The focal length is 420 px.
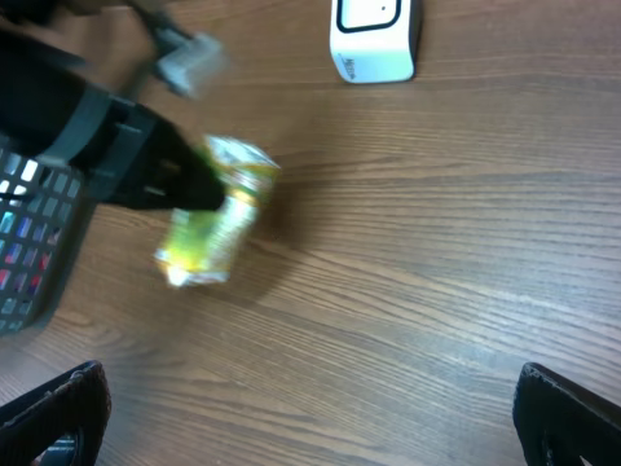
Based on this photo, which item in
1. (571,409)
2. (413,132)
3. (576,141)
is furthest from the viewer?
(413,132)

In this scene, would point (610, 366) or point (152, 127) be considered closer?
point (152, 127)

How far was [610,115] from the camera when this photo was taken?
1.236 ft

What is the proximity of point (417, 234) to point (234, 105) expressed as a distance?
32.4cm

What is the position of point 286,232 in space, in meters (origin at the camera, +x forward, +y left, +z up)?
(0.490, 0.028, 0.001)

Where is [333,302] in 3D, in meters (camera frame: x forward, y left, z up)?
(0.441, -0.024, -0.073)

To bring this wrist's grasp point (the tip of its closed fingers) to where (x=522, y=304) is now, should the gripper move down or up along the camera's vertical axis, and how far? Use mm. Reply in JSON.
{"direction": "down", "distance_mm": 28}

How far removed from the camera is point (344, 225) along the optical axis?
0.461 metres

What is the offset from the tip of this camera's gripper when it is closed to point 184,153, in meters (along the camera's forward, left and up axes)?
(0.204, 0.089, 0.091)

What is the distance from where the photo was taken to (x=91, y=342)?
57.8 cm

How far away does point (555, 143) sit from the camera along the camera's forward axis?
15.36 inches

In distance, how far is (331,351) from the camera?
42.7 cm

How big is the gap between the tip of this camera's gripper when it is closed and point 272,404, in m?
0.375

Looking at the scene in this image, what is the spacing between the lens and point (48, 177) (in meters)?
0.574

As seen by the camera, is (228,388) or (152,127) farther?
(228,388)

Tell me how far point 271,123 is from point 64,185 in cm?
31.4

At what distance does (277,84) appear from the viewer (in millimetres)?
564

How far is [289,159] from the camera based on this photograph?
20.46 inches

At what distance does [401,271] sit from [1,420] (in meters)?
0.381

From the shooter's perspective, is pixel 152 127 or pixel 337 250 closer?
pixel 152 127

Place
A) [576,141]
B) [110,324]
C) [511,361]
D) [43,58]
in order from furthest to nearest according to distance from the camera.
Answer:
[110,324] → [576,141] → [511,361] → [43,58]

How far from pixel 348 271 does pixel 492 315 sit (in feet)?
0.474

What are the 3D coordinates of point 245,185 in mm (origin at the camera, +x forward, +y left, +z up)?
(340, 53, 38)

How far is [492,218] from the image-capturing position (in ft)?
1.300

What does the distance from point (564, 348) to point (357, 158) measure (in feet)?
0.895

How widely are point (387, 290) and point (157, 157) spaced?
25.3cm

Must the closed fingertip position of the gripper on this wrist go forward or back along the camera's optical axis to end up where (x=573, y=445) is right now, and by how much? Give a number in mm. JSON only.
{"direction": "back", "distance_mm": 20}
